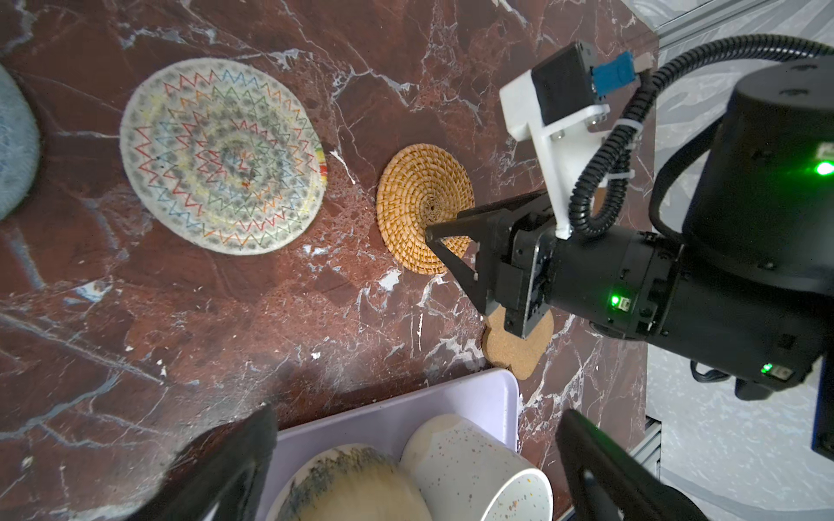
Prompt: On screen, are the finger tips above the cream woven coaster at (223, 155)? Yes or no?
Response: No

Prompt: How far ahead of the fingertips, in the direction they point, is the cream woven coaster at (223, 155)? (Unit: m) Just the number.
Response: 0.120

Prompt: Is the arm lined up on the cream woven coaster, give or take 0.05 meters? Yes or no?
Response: No

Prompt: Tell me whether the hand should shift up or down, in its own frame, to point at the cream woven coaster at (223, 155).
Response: up

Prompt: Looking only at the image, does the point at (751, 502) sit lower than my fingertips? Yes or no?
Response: Yes

